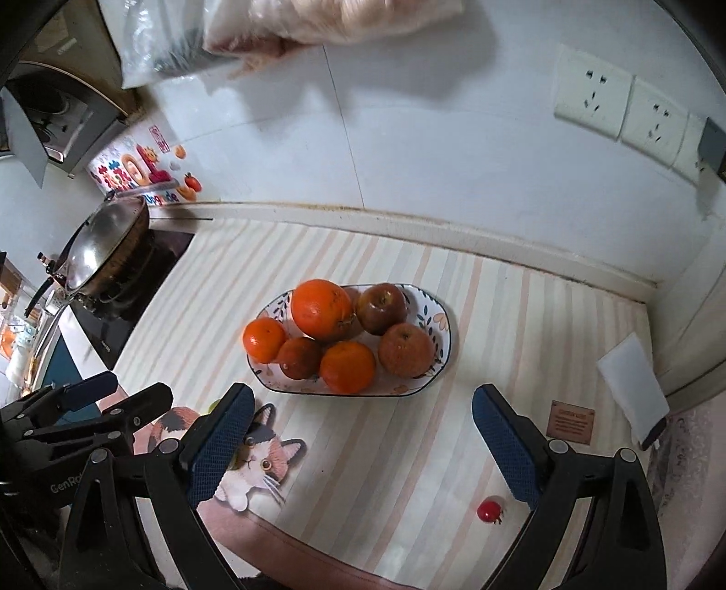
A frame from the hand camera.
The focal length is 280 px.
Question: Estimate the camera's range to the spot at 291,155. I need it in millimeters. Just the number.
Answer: 420

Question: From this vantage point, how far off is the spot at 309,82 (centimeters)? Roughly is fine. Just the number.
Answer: 29

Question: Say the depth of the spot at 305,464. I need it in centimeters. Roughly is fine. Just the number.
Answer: 30

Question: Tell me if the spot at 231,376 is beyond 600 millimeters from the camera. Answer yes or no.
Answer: No

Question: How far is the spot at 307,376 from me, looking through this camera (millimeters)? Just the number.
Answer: 327

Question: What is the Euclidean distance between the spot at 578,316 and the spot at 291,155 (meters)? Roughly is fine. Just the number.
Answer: 0.52

